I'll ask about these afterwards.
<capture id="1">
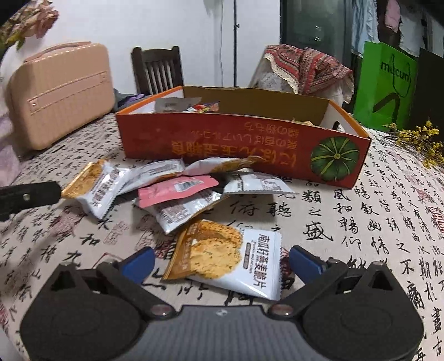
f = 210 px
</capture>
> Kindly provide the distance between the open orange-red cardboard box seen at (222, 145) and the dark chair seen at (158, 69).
0.95 m.
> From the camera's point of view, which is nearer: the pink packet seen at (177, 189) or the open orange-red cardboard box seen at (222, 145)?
The pink packet.
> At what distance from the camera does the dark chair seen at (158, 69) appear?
0.88 m.
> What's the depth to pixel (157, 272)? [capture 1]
0.14 m.
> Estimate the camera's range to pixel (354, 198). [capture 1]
0.21 m.
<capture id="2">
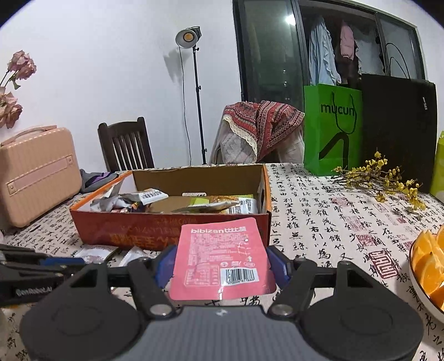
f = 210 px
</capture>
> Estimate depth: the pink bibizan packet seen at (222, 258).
0.14 m.
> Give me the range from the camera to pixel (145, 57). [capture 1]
0.75 m.
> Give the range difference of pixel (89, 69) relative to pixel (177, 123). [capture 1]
0.15 m.
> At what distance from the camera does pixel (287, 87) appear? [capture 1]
0.94 m.
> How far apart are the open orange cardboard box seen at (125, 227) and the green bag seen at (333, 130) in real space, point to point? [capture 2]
0.56 m.
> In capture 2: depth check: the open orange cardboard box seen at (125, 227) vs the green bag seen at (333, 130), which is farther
The green bag.
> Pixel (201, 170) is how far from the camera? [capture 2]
0.46 m.
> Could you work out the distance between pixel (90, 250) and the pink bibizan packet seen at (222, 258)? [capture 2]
0.27 m.
